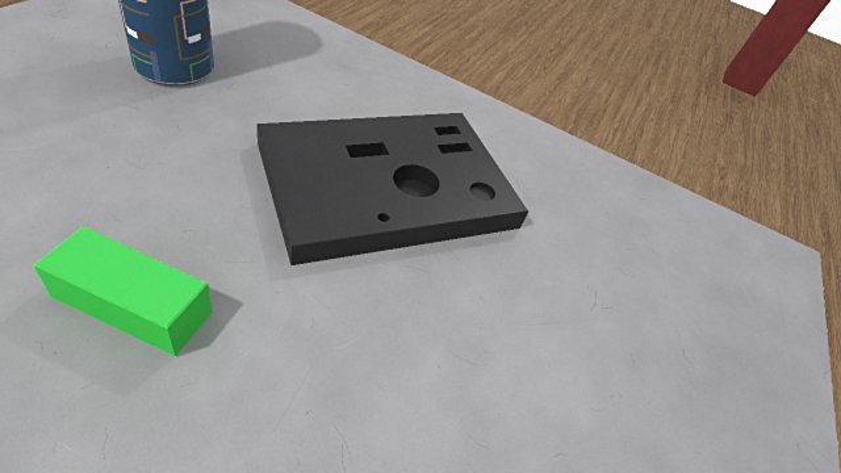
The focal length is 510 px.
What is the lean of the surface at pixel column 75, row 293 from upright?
~0°
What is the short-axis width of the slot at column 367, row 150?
~12 millimeters
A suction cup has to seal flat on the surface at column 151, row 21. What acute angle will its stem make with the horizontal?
~0°
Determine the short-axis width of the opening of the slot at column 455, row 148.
~9 millimeters
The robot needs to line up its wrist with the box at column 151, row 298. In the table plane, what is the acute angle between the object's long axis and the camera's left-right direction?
~21°
